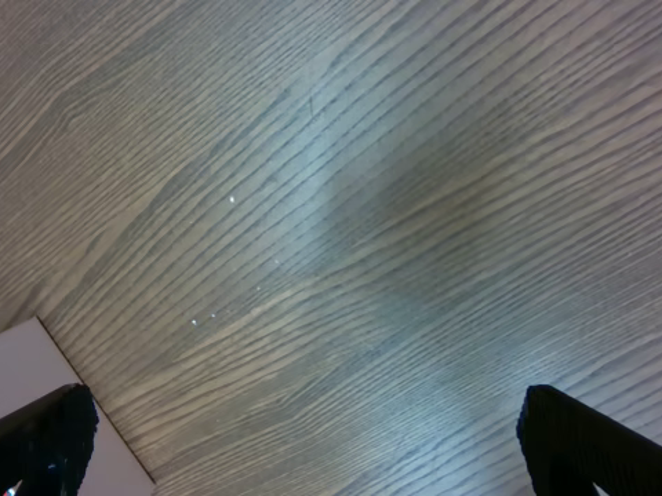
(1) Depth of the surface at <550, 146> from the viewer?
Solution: roughly 0.304 metres
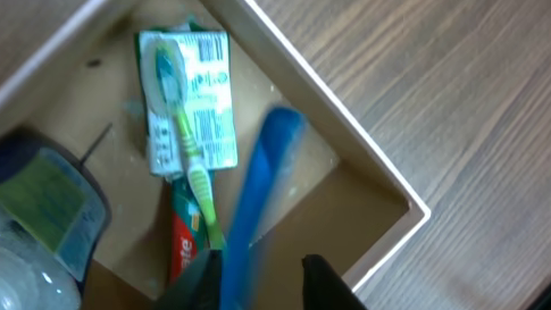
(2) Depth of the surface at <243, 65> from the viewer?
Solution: roughly 0.259 metres
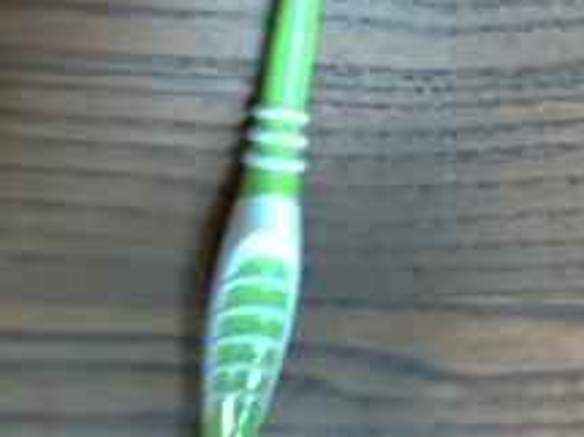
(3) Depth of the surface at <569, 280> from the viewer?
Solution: roughly 0.159 metres
